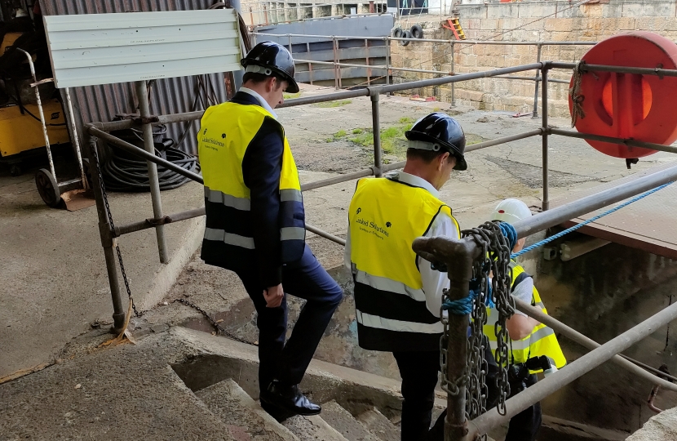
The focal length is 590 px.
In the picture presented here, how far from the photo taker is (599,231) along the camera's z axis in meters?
4.70

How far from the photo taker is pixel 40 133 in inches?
244

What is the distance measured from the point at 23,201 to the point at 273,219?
413 cm

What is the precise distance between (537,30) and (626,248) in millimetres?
13140

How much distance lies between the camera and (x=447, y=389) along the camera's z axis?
4.85 feet

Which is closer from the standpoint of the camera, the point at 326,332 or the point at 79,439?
the point at 79,439

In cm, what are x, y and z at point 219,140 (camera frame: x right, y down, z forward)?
(-49, -32, 239)

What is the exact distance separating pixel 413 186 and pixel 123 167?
160 inches

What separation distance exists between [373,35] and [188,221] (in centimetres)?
2217

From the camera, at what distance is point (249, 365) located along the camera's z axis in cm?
313

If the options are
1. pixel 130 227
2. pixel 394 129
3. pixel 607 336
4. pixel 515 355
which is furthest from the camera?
pixel 394 129

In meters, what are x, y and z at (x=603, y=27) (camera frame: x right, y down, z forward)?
(6.75, -4.92, 15.03)

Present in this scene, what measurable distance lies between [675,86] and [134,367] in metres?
3.69

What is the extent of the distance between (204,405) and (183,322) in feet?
3.09

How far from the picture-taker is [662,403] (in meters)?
4.81

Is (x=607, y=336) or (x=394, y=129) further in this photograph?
(x=394, y=129)

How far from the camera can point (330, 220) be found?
502cm

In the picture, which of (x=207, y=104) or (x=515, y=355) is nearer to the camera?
(x=515, y=355)

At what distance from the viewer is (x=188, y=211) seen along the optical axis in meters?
3.22

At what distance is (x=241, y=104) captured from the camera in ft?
7.92

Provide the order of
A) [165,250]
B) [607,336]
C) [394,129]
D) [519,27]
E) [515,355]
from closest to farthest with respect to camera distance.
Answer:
[515,355], [165,250], [607,336], [394,129], [519,27]

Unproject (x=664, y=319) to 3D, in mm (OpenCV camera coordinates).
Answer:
(1135, 345, 2051)

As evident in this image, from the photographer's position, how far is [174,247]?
13.6ft
